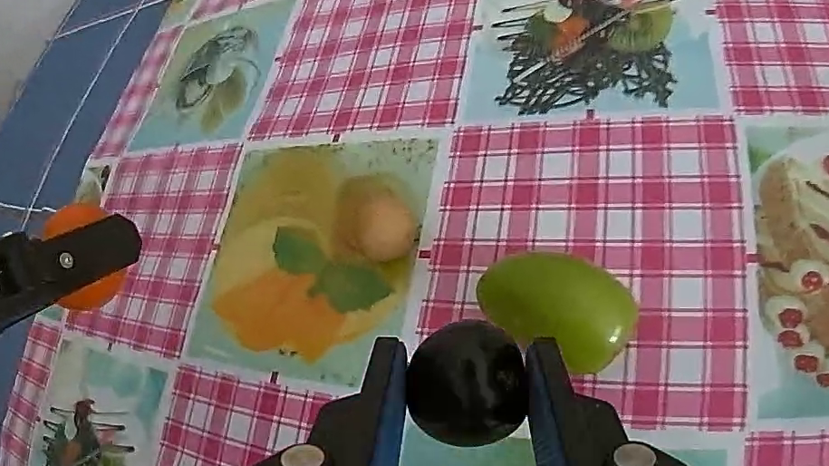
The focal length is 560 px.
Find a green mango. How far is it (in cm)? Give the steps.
Location: (530, 294)
Edge pixels: (487, 269), (627, 341)
Apparent size = √((627 − 487)² + (341 − 269)²) = 157 px
True size ≈ 5.1 cm
Distance = focal length × true size ÷ apparent size = 560 × 5.1 ÷ 157 = 18.2 cm
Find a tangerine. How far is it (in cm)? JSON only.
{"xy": [72, 216], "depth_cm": 16.6}
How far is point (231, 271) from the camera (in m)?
0.25
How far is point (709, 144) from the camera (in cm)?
20.4
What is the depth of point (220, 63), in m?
0.34
